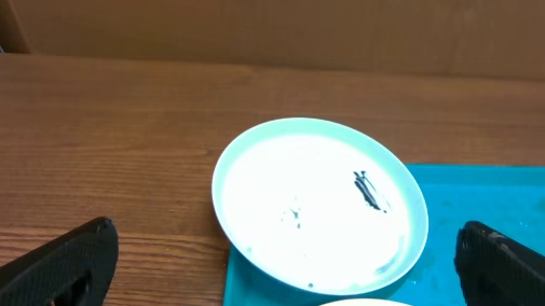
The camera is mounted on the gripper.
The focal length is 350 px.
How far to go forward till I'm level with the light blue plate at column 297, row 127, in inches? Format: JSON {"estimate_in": 9.7}
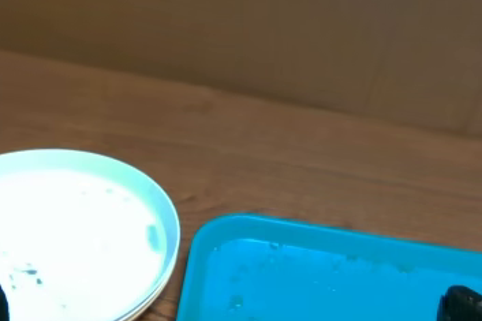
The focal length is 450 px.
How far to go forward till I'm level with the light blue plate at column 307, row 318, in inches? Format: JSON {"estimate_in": 5.7}
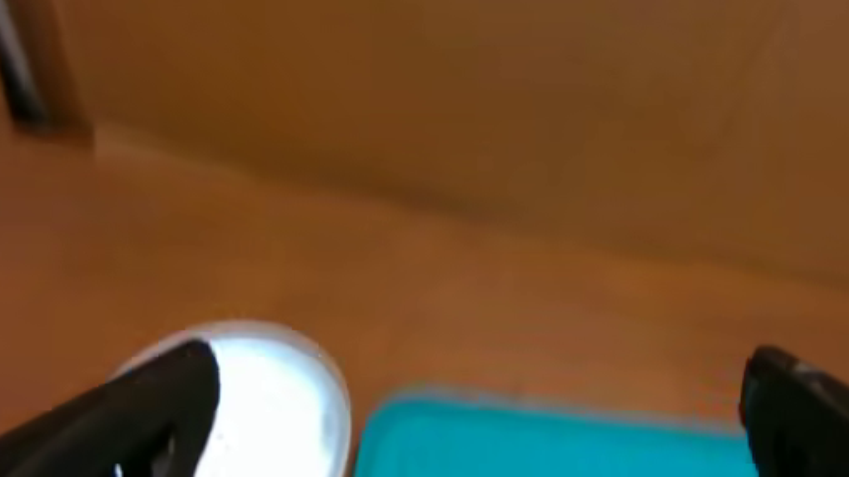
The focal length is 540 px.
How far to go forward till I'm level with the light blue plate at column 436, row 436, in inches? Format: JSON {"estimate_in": 10.0}
